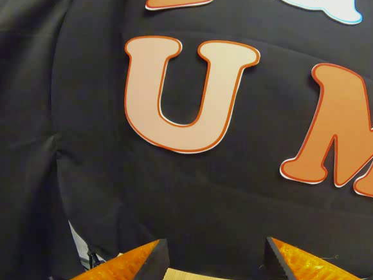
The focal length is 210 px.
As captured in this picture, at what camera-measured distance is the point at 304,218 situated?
0.446 metres

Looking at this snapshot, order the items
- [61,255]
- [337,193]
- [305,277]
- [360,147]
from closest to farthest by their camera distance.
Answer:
[305,277]
[360,147]
[337,193]
[61,255]

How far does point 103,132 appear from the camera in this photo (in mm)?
595

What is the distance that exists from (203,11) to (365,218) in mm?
779

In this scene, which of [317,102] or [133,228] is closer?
[317,102]

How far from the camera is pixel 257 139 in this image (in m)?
0.439

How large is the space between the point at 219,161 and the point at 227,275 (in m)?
0.508

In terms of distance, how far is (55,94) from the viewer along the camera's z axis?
0.565m

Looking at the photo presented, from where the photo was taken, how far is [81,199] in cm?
68.9

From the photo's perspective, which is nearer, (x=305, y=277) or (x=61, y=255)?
(x=305, y=277)

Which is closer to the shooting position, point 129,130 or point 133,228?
point 129,130

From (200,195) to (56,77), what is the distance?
2.035ft

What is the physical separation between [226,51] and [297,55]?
156 mm

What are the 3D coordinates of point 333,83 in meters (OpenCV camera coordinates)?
(0.315, -0.153, 0.352)

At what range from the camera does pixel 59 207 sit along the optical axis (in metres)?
0.667

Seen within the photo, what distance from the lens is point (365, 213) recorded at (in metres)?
0.387

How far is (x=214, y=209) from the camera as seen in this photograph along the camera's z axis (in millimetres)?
517

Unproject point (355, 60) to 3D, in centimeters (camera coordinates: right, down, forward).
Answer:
(37.8, -22.9, 32.2)

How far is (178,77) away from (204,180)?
0.952ft

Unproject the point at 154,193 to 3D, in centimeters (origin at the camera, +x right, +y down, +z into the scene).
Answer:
(-9.6, 17.4, 57.7)

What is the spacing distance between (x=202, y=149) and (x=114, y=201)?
16.40 inches

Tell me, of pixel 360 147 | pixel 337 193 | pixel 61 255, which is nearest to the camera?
pixel 360 147

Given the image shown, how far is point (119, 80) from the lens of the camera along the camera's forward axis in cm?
53.6
